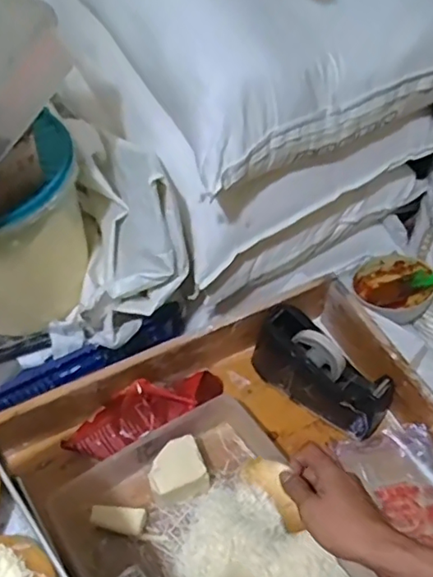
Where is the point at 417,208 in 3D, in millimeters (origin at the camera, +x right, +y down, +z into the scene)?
(383, -142, 1128)

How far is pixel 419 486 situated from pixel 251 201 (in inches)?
18.30

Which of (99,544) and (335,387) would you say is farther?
(335,387)

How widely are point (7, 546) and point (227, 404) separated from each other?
359 mm

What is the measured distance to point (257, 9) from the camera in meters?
0.763

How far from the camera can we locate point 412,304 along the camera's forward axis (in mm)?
1060

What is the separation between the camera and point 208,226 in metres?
0.859

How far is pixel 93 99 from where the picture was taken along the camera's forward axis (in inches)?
42.33

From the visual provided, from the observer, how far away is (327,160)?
0.857 m

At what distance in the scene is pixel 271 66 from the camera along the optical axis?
0.763 m

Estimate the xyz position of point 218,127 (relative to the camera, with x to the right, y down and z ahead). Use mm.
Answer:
(3, -190, 743)

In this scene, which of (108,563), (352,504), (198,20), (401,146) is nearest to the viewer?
(352,504)

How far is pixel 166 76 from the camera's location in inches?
31.06

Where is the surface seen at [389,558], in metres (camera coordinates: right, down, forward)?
(0.152, 0.237, 0.461)

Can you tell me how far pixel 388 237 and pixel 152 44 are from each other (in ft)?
1.855

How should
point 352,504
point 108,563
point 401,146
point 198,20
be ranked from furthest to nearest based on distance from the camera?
point 401,146
point 198,20
point 108,563
point 352,504

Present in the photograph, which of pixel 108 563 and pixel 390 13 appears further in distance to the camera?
pixel 390 13

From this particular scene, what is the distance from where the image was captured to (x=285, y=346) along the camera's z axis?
0.767 m

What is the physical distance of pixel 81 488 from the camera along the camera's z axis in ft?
2.237

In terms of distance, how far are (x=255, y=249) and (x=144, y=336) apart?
23.6 cm

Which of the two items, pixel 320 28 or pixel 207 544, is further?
pixel 320 28

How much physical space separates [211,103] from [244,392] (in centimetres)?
38.8

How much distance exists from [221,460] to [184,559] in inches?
5.69
